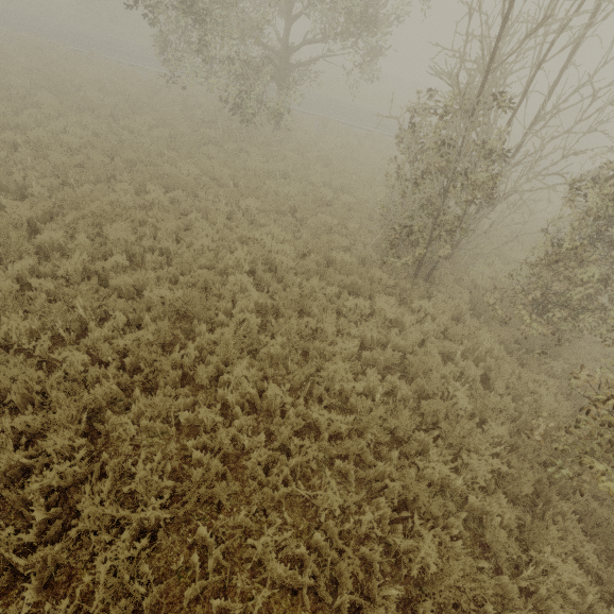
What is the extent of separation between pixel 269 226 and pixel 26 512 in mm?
7312

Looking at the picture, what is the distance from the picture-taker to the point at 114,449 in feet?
15.2

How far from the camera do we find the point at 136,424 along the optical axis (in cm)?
496

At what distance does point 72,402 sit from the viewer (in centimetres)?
454

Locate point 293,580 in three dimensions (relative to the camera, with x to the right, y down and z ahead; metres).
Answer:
(-0.15, 3.09, 3.88)

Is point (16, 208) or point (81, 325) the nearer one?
point (81, 325)

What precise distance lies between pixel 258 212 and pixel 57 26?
27443 mm

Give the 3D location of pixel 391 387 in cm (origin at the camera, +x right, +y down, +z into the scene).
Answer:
(159, 150, 638)

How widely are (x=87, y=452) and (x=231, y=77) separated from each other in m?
12.8

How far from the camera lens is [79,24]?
2709cm

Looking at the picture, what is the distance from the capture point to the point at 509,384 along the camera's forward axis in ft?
22.1

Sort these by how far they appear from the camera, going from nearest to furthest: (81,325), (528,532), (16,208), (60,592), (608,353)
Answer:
1. (60,592)
2. (528,532)
3. (81,325)
4. (16,208)
5. (608,353)

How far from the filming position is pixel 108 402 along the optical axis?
202 inches

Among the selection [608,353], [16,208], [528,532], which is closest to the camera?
[528,532]

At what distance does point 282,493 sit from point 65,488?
104 inches

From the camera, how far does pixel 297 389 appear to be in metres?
5.97

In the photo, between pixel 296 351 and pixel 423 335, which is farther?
pixel 423 335

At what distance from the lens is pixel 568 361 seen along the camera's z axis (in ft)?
22.9

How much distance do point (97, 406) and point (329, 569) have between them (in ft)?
12.4

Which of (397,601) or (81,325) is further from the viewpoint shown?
(81,325)

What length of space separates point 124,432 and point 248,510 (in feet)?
6.40

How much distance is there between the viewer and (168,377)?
17.1ft

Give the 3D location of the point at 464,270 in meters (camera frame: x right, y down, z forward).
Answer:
(4.62, -1.08, 9.90)
